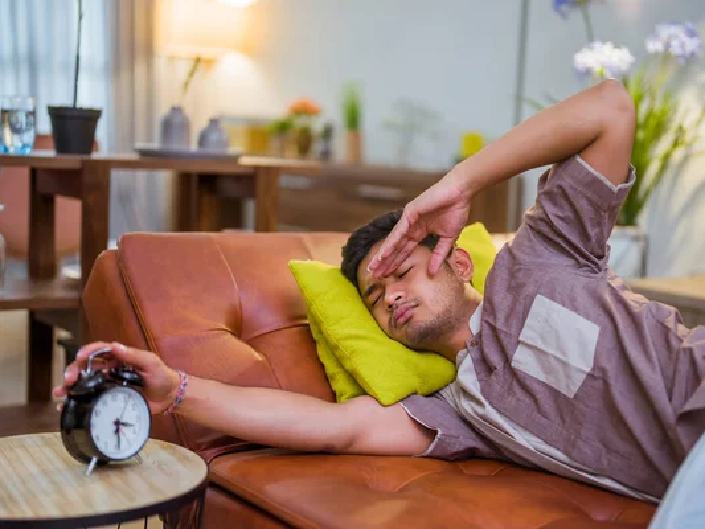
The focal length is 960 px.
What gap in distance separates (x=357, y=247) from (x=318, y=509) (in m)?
0.59

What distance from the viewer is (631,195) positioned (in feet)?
11.6

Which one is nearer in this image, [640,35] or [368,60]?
[640,35]

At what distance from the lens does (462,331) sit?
1.76m

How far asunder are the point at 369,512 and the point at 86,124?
1750mm

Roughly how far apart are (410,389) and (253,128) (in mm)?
4270

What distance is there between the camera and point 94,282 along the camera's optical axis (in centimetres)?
187

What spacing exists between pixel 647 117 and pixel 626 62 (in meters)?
0.26

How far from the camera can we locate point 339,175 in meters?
4.70

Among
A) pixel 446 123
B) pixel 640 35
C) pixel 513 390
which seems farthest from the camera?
pixel 446 123

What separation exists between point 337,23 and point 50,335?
10.4ft

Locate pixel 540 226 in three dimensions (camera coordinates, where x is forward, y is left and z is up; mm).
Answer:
(1686, -331, 66)

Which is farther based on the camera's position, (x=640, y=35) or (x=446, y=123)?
(x=446, y=123)

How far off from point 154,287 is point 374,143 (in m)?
3.47

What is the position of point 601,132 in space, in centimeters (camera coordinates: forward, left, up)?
(163, -43, 23)

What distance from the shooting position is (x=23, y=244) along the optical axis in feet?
13.7

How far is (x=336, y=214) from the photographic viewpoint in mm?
4729

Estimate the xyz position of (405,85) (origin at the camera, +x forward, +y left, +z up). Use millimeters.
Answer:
(4980, -275, 931)

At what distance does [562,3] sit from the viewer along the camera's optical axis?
3.77 meters

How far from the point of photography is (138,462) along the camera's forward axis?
4.45 ft

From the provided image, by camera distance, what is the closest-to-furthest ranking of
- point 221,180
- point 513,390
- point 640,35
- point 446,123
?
1. point 513,390
2. point 221,180
3. point 640,35
4. point 446,123

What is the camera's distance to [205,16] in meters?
5.82
